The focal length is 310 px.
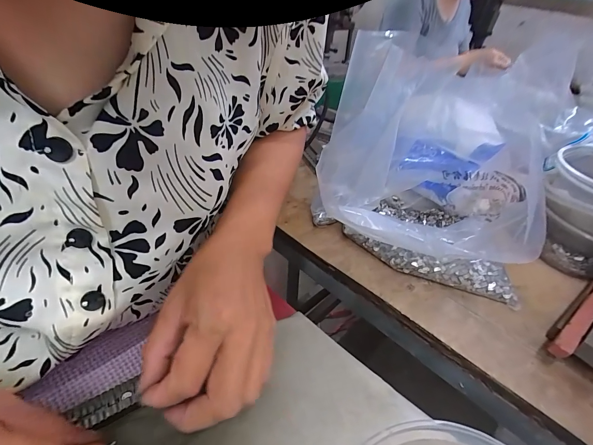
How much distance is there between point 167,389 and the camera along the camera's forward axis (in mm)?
172

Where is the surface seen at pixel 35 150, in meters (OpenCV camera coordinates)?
(-0.128, -0.035, 0.151)

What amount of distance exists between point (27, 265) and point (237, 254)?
119mm

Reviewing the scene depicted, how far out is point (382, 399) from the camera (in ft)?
0.79

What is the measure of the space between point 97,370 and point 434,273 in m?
0.29

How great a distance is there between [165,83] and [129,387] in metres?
0.20

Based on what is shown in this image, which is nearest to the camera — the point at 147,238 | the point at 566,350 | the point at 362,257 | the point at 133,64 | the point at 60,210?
the point at 133,64

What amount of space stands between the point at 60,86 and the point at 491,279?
0.35 metres

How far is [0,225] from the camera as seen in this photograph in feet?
0.52

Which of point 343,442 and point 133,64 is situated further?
point 343,442

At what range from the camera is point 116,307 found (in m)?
0.20

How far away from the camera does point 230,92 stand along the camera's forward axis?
0.20m

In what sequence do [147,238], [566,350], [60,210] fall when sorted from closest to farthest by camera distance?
[60,210] < [147,238] < [566,350]

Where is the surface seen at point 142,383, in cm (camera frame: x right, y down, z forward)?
(-9.5, 9.9, 19.0)

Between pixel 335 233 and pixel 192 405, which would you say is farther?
pixel 335 233

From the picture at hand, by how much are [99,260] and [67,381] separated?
10.7cm

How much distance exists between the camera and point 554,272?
34.2 cm

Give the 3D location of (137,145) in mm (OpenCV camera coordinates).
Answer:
(-85, -41, 164)

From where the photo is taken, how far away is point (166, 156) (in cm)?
17.5

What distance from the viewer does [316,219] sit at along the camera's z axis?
34.9 cm

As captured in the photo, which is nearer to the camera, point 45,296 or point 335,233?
point 45,296

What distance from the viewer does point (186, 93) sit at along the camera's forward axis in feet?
0.56

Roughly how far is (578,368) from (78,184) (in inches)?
14.92
